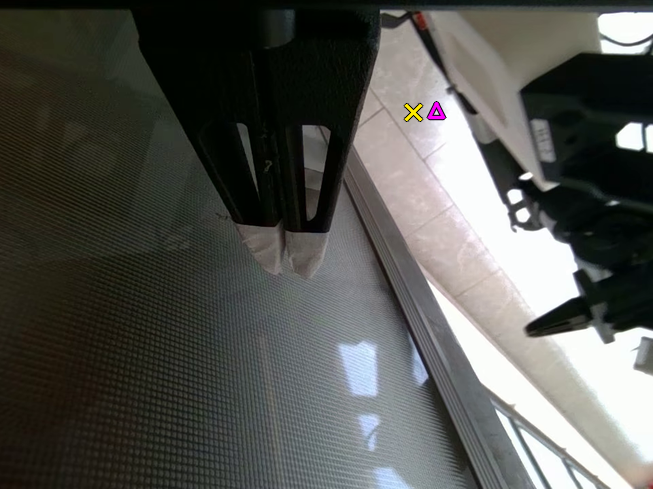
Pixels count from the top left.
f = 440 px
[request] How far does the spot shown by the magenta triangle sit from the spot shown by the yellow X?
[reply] 0.09 m.
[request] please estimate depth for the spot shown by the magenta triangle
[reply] 1.60 m.
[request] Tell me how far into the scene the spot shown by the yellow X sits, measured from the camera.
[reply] 1.58 m.
